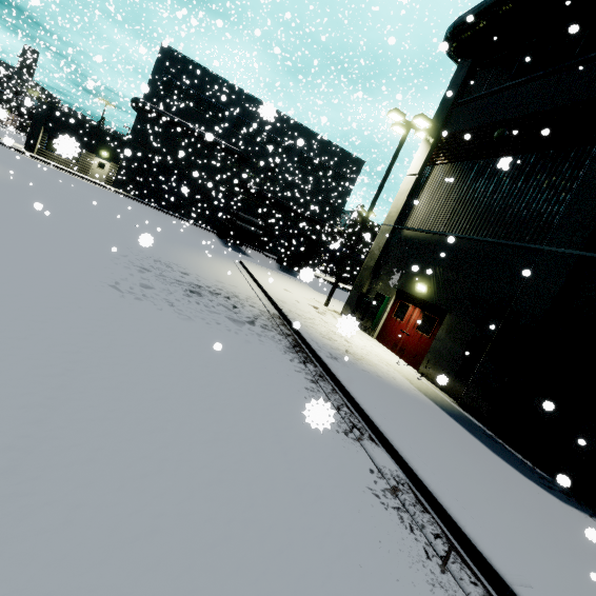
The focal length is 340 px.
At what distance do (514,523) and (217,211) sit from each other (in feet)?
124

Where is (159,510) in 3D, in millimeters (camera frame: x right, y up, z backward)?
(-1213, -1845, -2947)

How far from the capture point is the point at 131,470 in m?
3.19

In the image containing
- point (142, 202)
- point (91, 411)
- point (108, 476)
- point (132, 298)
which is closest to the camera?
point (108, 476)

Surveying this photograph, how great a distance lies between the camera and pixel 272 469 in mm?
4122

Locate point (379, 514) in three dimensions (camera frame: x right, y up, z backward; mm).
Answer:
(983, -2628, -4243)

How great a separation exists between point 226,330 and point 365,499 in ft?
16.3

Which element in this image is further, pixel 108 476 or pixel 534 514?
pixel 534 514

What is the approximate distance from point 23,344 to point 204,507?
3.14 m

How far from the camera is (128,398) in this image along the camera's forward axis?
163 inches

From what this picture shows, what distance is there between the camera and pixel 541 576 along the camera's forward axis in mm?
4089

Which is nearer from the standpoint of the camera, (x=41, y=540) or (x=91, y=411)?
(x=41, y=540)

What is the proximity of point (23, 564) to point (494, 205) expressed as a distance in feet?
43.5

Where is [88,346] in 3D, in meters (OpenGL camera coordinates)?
(-3.05, -0.71, -4.79)

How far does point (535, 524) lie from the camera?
5.21 m

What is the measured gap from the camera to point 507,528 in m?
4.76

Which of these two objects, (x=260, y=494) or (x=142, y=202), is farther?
(x=142, y=202)

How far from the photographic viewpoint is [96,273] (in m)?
7.93

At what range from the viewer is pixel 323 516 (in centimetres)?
379

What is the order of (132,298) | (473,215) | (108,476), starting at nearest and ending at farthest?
(108,476) < (132,298) < (473,215)

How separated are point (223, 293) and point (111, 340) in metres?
6.58

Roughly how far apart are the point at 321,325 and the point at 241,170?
3023 cm

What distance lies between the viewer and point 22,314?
4836mm
